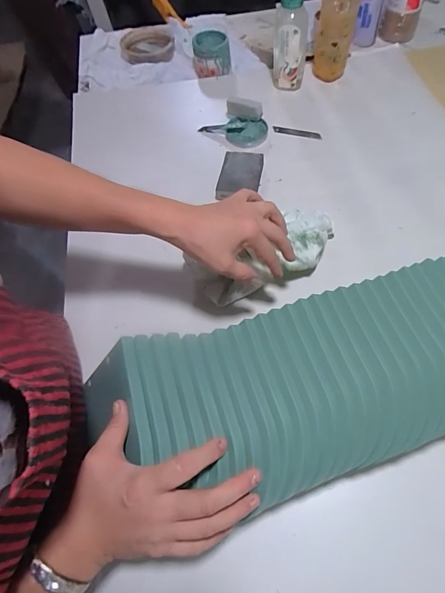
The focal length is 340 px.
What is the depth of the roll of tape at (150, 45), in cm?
83.4
